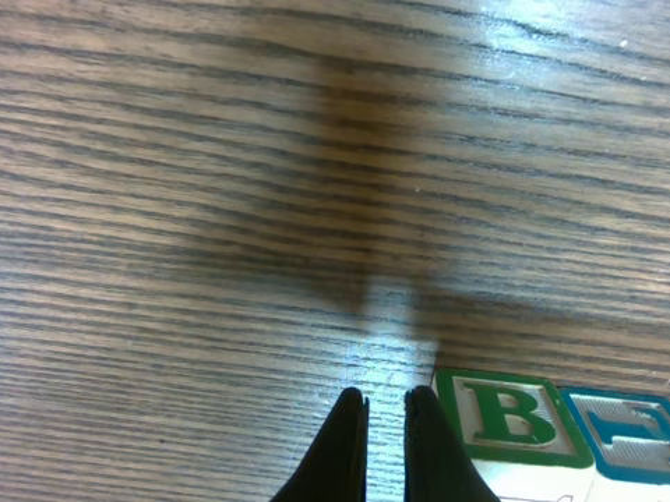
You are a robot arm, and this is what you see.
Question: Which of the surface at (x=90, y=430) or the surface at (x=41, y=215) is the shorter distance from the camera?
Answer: the surface at (x=41, y=215)

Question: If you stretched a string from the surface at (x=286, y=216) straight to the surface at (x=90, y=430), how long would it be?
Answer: 8.6 centimeters

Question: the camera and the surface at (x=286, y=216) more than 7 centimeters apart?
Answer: yes

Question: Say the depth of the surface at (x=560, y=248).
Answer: 9.7 centimeters

